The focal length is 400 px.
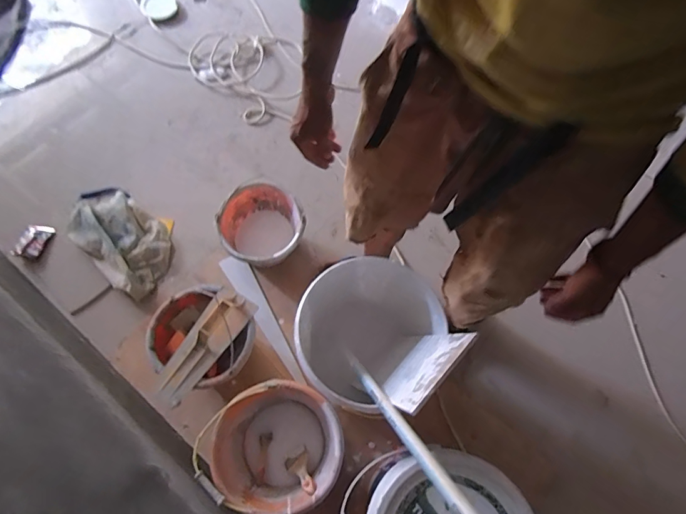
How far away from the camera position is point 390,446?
1023 mm

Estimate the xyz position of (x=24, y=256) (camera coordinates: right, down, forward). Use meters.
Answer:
(-0.957, -0.001, 1.216)

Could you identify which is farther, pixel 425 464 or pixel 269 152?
pixel 269 152

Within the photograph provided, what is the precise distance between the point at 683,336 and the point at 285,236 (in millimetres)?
1508

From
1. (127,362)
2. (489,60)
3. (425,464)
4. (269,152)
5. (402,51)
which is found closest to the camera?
(489,60)

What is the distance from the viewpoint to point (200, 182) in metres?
1.326

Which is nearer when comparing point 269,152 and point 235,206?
point 235,206

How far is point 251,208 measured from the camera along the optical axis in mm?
1215

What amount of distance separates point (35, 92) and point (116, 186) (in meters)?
0.534

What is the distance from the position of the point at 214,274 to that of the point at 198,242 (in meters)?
0.116

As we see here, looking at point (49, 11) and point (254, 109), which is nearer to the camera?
point (254, 109)

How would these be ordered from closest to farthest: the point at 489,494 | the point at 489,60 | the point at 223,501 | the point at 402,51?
the point at 489,60 → the point at 402,51 → the point at 489,494 → the point at 223,501

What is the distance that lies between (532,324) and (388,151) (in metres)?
0.845

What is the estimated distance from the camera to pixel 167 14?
1.586 metres

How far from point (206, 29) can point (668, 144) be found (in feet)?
5.298

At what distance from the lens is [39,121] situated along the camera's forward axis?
1413 mm

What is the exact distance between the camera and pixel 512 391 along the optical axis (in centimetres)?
113.7

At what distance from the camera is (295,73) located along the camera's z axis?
1485 mm

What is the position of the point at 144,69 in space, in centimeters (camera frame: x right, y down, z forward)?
(-73.0, -69.1, 149.0)

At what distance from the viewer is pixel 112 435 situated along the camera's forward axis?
2.698 ft

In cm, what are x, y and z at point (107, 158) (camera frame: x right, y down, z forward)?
(-80.0, -33.6, 137.7)

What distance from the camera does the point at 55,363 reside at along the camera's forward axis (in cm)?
88.9

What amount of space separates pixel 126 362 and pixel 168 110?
0.866 meters
